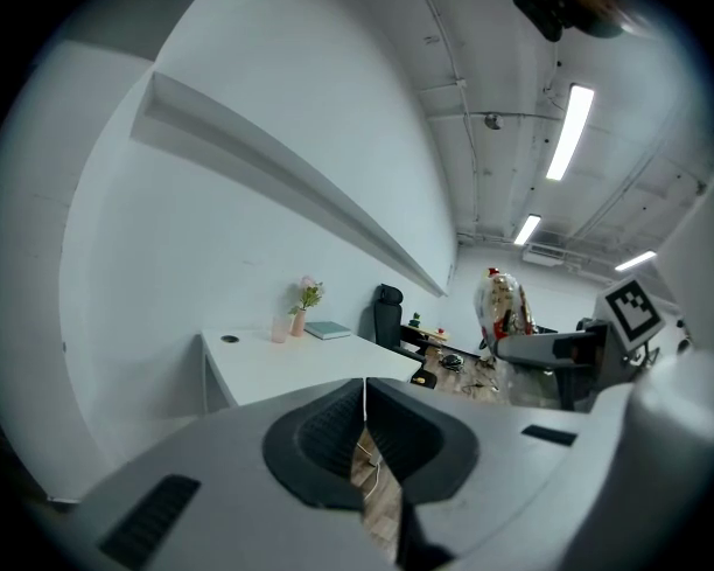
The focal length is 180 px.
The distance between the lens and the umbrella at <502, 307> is 19.0 centimeters.
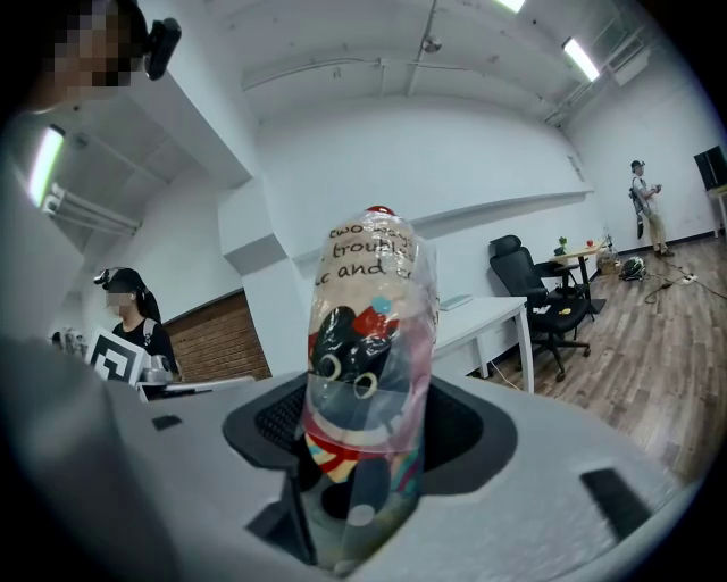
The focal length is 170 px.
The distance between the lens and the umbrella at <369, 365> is 7.4 centimeters.
